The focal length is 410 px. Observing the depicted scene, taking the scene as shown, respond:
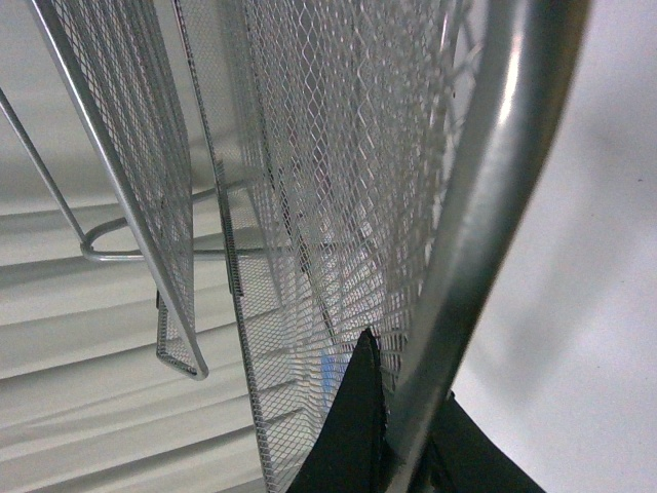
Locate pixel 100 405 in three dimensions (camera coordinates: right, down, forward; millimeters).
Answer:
(-385, 259, 682)

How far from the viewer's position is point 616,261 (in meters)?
0.135

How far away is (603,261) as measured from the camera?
0.140 m

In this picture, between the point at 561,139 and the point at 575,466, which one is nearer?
the point at 561,139

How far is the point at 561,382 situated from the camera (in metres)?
0.173

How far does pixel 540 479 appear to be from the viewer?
0.203 m

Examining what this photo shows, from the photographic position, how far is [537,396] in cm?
19.0

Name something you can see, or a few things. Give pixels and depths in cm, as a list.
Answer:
- rack (493, 175): 6.3 cm

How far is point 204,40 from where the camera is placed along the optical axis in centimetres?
34.9

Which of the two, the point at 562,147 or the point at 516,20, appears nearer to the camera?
the point at 516,20

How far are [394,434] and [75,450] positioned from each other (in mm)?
860

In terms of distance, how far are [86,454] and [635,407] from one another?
2.839 ft

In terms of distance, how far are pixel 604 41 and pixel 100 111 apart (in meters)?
0.156

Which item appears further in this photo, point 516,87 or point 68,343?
point 68,343

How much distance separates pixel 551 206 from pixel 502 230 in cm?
10.9

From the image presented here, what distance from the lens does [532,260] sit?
17.3 centimetres

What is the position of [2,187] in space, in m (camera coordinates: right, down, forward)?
(-0.340, -0.067, 0.421)

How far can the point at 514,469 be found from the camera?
57 millimetres
